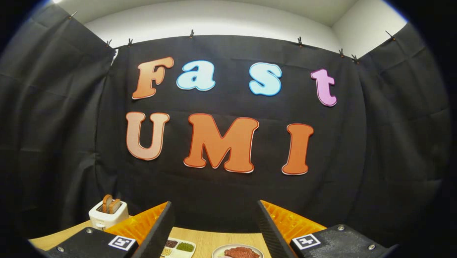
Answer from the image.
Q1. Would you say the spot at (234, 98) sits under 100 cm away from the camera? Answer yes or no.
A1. yes

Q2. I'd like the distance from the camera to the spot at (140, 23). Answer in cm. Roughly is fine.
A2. about 106 cm

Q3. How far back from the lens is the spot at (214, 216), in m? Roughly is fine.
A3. about 0.76 m

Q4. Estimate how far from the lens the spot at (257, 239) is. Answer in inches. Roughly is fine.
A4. about 23 in

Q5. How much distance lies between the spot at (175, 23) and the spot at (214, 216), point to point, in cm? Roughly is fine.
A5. about 164 cm

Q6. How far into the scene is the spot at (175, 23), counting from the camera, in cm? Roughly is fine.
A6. about 104 cm

